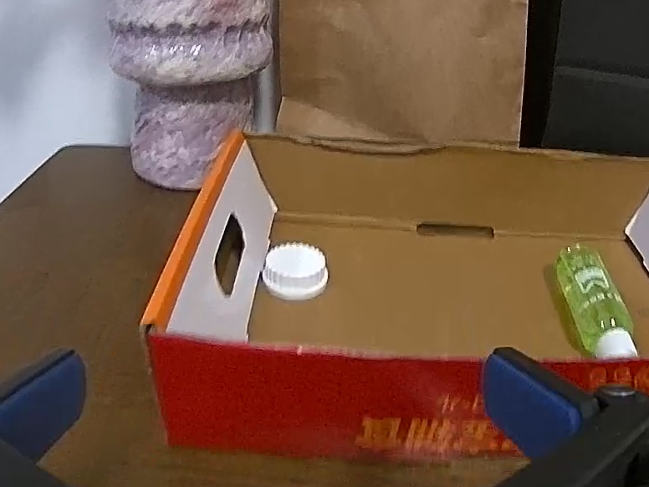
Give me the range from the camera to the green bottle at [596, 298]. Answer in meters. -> about 0.324 m
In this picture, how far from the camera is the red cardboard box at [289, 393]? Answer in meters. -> about 0.241 m
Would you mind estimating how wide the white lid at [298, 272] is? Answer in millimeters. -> about 41 mm
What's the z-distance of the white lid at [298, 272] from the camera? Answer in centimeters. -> about 37.3 cm
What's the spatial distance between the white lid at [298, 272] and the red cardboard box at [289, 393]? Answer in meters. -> about 0.137 m
